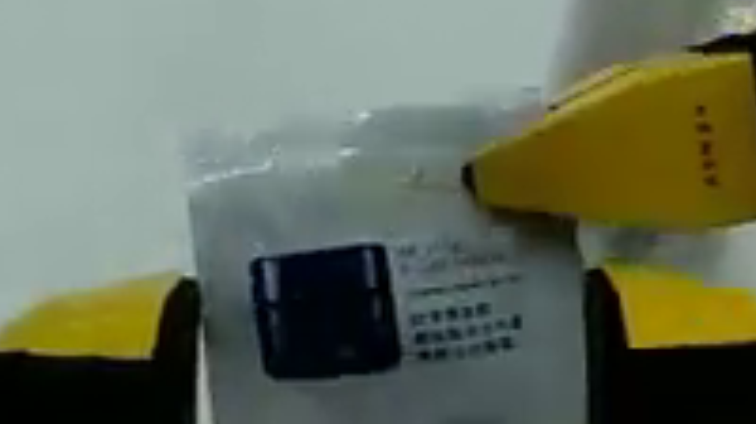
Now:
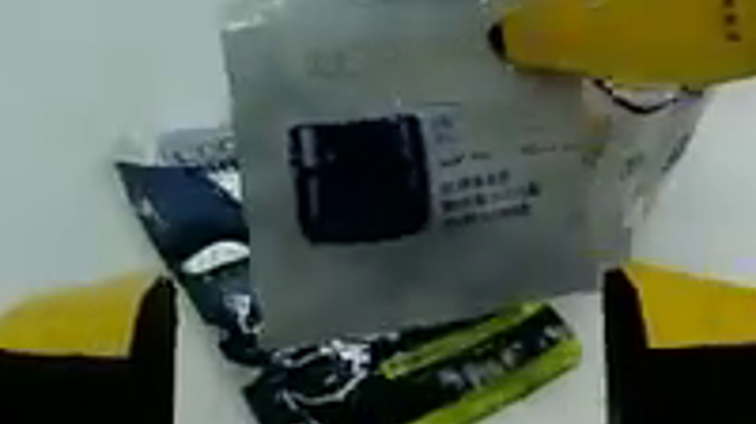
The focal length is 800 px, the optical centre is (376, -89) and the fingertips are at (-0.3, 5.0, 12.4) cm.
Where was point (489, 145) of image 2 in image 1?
[464, 276]
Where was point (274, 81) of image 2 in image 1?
[241, 211]
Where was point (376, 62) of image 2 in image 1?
[344, 195]
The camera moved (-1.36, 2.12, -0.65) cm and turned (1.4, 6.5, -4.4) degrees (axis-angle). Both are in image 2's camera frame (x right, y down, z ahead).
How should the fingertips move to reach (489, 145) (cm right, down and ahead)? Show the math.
Same point in image 1: (464, 276)
Lens distortion: too large to triangulate
Estimated depth: about 12.9 cm
Right of the camera = (x - centre x) * depth / focal length = (489 - 376) * 12.9 / 800 = 1.8 cm
Down from the camera = (y - centre y) * depth / focal length = (145 - (-89)) * 12.9 / 800 = 3.8 cm
Offset = (right, down, depth) - fingertips = (1.8, 3.8, 12.9) - (-0.3, 5.0, 12.4) = (2.1, -1.2, 0.5) cm
Would closing now pinch that exact spot? maybe
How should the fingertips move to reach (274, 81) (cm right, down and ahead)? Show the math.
Same point in image 1: (241, 211)
Lens distortion: too large to triangulate
Estimated depth: about 13.1 cm
Right of the camera = (x - centre x) * depth / focal length = (274 - 376) * 13.1 / 800 = -1.7 cm
Down from the camera = (y - centre y) * depth / focal length = (81 - (-89)) * 13.1 / 800 = 2.8 cm
Offset = (right, down, depth) - fingertips = (-1.7, 2.8, 13.1) - (-0.3, 5.0, 12.4) = (-1.4, -2.2, 0.7) cm
Would closing now pinch that exact spot? no
